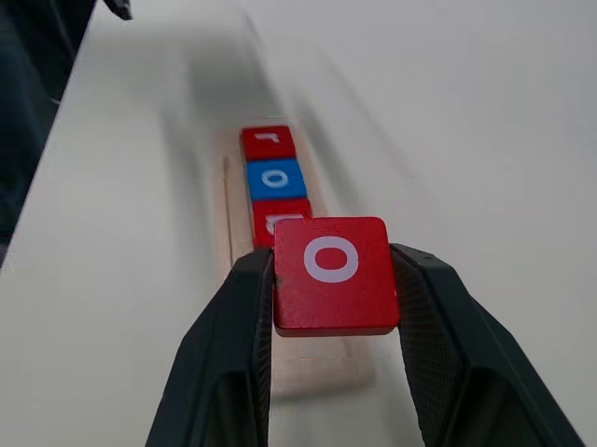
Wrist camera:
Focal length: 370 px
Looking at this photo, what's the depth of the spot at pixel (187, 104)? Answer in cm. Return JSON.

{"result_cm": 26.8}

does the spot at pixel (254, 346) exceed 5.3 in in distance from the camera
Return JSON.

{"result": false}

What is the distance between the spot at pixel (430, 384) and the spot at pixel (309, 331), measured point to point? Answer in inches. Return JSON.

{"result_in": 1.1}

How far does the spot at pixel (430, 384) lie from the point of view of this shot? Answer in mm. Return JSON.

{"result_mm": 69}

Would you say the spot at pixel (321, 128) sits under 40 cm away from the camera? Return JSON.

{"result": true}

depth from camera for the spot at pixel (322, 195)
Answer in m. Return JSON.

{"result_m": 0.220}

